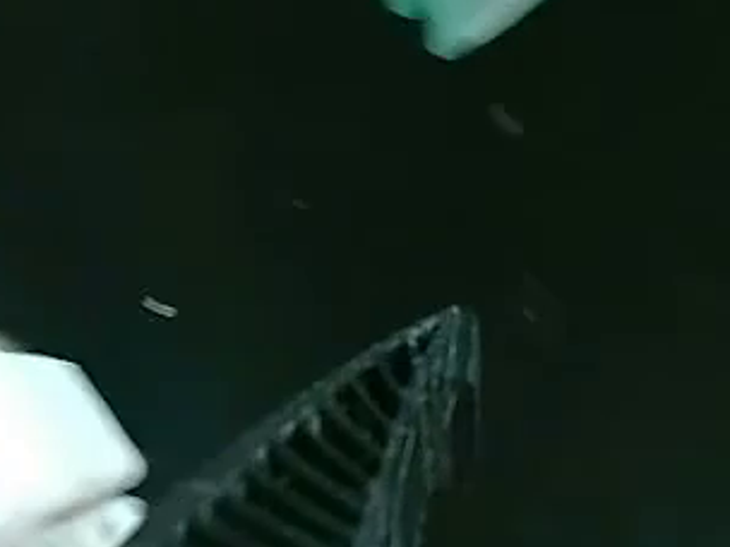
How far away from the viewer does the spot at [248, 109] sit?
A) 74.5 centimeters
B) 36.1 centimeters
B
Where along the depth axis is the spot at [229, 161], counting from the camera?
A) 19.4 centimeters
B) 35.9 centimeters
B
The spot at [49, 341] — depth?
A) 52.2 centimeters
B) 36.3 centimeters
C) 74.9 centimeters
B
Depth reading at the spot at [507, 37]?
A) 10.3 centimeters
B) 34.4 centimeters
C) 18.9 centimeters
B
Measure how far the spot at [248, 109] and the spot at [726, 202] are from each other.
A) 9.0 centimeters
B) 15.6 centimeters
C) 3.0 centimeters
D) 5.1 centimeters
B
Is the distance from the camera to the spot at [440, 435] smaller than the distance from the camera to the spot at [726, 202]?
A) No
B) Yes
B
Quick one: depth of the spot at [198, 281]?
A) 60.9 centimeters
B) 35.5 centimeters
B
